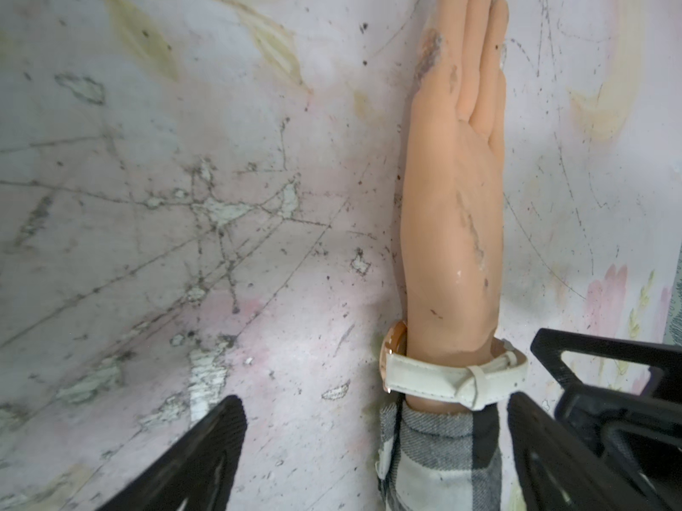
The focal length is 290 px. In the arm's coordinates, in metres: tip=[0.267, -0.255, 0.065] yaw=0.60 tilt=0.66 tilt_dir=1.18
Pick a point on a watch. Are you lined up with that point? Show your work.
Watch: pixel (473, 386)
Going straight down, the gripper lands at: (317, 348)
Error right in the image ≈ 0.047 m
Error up in the image ≈ -0.006 m
Image right, in the arm's axes = (cos(yaw), sin(yaw)) = (cos(0.60), sin(0.60)) = (0.825, 0.565)
Image up, in the arm's axes = (-sin(yaw), cos(yaw)) = (-0.565, 0.825)
Move = error right × image right + error up × image up = 0.047 × (0.825, 0.565) + (-0.006) × (-0.565, 0.825) = (0.042, 0.022) m
Goal = tip + move = (0.267, -0.255) + (0.042, 0.022) = (0.309, -0.233) m
Distance to move = √(0.042² + 0.022²) = 0.047 m
Lined up (within 0.02 m)? 0.047 ≥ 0.02, so no
